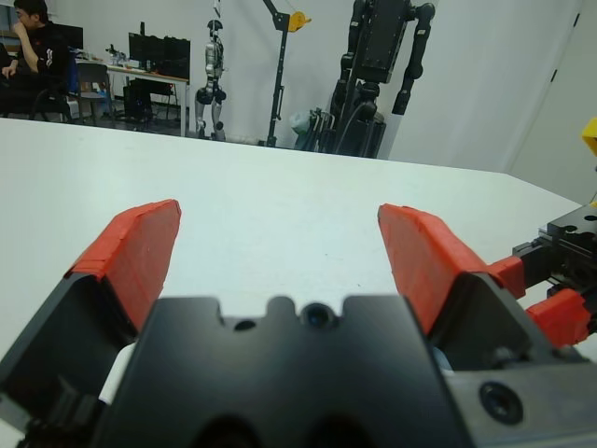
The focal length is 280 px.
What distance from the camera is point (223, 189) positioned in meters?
0.39

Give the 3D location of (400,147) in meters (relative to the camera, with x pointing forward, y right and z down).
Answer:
(2.676, 1.133, -0.846)

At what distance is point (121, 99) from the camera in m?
3.16

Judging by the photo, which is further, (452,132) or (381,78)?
(452,132)

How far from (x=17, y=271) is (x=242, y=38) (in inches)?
128.26

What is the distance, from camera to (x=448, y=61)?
7.697 feet

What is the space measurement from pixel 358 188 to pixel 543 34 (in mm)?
3087

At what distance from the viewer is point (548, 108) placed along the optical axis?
7.680 ft

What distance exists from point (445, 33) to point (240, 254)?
295.4 cm

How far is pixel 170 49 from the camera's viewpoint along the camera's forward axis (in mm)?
2879

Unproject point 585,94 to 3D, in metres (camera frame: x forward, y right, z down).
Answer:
(2.018, 2.312, -1.074)

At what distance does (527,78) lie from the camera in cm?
235.2

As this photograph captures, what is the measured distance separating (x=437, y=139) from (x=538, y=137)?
2.703 feet

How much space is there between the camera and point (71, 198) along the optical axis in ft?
0.98

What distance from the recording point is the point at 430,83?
242.9cm

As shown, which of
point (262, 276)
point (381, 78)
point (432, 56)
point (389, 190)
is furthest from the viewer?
point (432, 56)

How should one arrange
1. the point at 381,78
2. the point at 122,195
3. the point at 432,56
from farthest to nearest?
the point at 432,56 → the point at 381,78 → the point at 122,195

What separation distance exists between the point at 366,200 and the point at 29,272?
404 mm

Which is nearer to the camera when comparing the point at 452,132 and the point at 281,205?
the point at 281,205

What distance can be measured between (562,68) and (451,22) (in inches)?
40.00

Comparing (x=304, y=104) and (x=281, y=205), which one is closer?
(x=281, y=205)

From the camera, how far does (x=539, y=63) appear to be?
2.29 meters

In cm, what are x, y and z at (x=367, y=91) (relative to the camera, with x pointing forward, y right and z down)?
(175.7, 53.4, -90.7)
